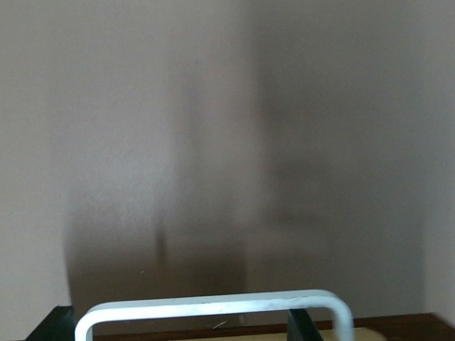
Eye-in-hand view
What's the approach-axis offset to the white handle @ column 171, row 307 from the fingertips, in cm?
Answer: 5.4
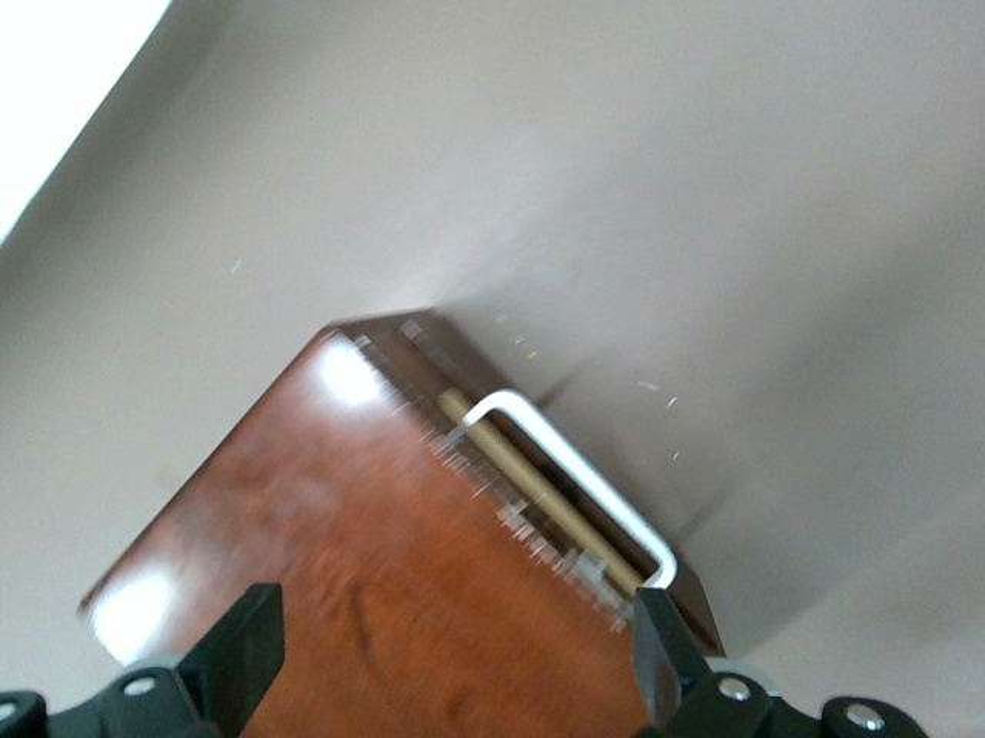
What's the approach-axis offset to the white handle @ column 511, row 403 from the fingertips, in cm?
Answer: 20.6
